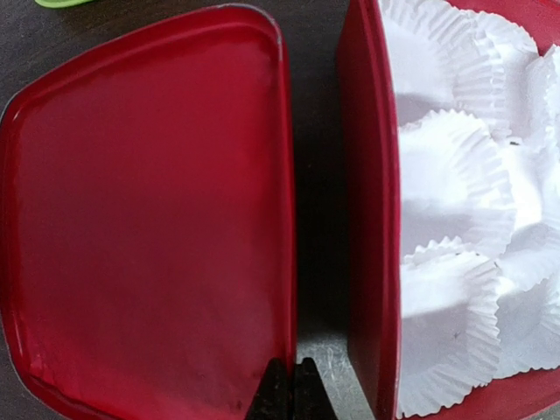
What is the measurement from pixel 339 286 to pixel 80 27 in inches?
8.53

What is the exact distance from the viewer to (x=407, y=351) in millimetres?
126

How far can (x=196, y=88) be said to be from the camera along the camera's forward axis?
117 millimetres

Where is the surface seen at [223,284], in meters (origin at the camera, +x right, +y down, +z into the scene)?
(-0.027, 0.027, 0.119)

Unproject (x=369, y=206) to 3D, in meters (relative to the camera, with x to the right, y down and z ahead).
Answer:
(0.025, -0.004, 0.088)

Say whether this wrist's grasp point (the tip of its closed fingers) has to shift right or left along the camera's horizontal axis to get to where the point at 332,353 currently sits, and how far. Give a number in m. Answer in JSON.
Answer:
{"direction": "right", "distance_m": 0.020}

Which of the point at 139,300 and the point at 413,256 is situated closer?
the point at 413,256

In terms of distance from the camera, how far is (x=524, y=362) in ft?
0.338

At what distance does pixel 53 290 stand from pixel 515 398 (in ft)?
0.794

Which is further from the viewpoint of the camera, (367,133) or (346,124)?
(346,124)

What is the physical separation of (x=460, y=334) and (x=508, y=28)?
0.160 meters

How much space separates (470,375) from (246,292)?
0.110 metres

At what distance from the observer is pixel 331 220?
0.129 meters

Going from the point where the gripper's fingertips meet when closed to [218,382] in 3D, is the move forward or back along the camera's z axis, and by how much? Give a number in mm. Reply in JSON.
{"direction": "forward", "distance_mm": 27}

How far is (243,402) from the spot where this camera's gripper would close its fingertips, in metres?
0.047

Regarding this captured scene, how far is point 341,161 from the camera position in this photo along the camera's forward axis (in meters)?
0.129

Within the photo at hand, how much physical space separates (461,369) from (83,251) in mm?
197

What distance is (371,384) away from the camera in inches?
3.34

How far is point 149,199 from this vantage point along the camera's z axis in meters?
0.123

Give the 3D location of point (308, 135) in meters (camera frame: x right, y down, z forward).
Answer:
(0.009, -0.038, 0.129)

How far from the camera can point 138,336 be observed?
0.411 ft

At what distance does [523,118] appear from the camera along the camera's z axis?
0.361 feet

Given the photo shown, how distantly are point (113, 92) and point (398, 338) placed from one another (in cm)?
16.0

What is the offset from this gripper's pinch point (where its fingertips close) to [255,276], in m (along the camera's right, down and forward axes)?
(-0.014, -0.030, 0.022)
